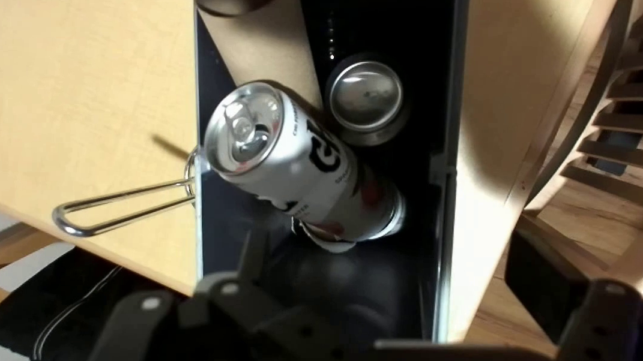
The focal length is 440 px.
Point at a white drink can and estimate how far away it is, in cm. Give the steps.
Location: (307, 165)
Edge pixels: (280, 210), (332, 134)
Apparent size = √((332 - 280)² + (210 - 134)²) = 92 px
Actual size ≈ 5.6 cm
Distance from the camera = focal length × actual size / apparent size = 440 × 5.6 / 92 = 26.8 cm
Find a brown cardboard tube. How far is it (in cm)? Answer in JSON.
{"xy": [277, 45], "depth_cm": 23.6}
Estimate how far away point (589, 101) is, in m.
0.734
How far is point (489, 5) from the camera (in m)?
0.529
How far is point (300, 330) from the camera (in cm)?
9.1
